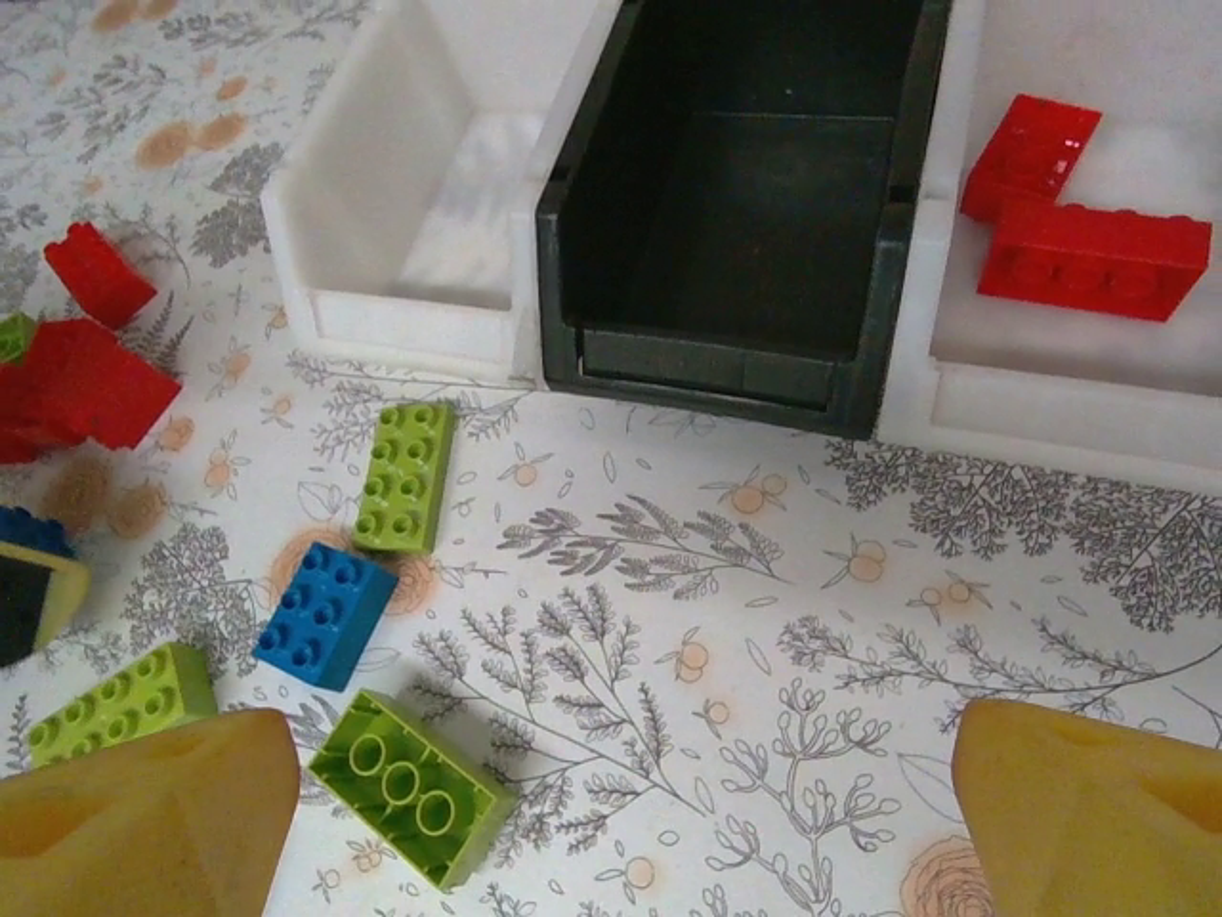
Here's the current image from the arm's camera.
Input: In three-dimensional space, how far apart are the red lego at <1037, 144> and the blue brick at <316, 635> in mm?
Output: It's about 327 mm.
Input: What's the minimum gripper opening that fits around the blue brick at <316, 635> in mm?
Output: My estimate is 36 mm.
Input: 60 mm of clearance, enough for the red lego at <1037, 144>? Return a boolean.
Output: true
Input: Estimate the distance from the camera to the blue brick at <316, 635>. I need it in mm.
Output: Approximately 274 mm.
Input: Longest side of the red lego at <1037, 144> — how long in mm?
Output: Maybe 50 mm.
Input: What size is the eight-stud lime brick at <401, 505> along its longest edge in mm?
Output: 62 mm.
